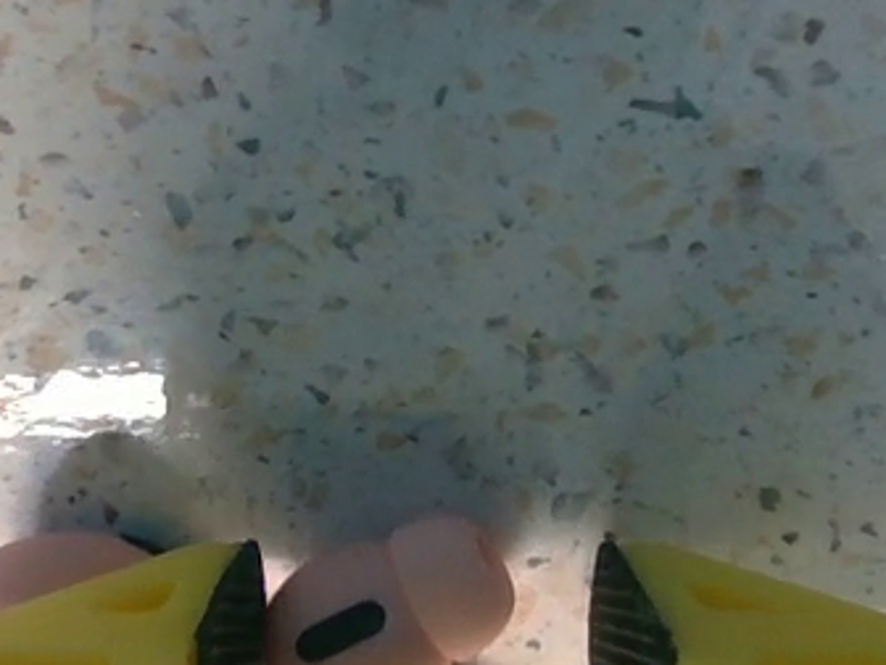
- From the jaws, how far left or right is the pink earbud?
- Left: 0.6 cm.
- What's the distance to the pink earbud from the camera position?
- Approximately 8.7 cm.
